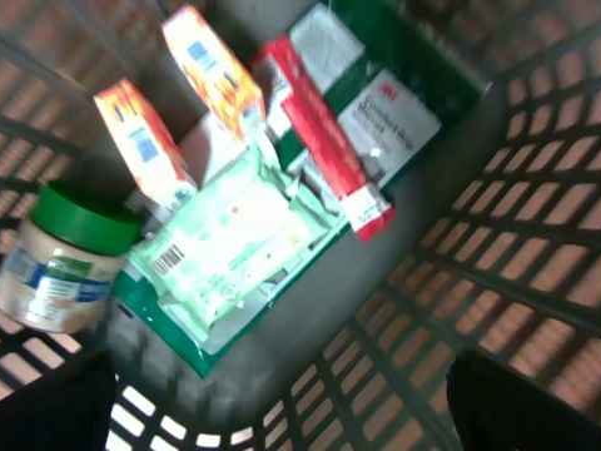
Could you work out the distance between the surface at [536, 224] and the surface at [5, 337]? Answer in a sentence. As the crow flies, the surface at [536, 224] to the surface at [5, 337] is 0.318 m.
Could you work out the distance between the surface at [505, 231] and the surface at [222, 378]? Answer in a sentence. As the crow flies, the surface at [505, 231] to the surface at [222, 378] is 0.228 m.
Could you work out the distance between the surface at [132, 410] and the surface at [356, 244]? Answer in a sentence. As the crow flies, the surface at [132, 410] to the surface at [356, 244] is 0.200 m.
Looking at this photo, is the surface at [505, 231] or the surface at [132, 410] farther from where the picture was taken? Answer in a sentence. Of the pair the surface at [505, 231] and the surface at [132, 410], the one farther out is the surface at [132, 410].
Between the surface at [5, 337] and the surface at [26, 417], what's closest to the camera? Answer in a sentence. In this photo, of the surface at [5, 337] and the surface at [26, 417], the one closer to the camera is the surface at [26, 417].
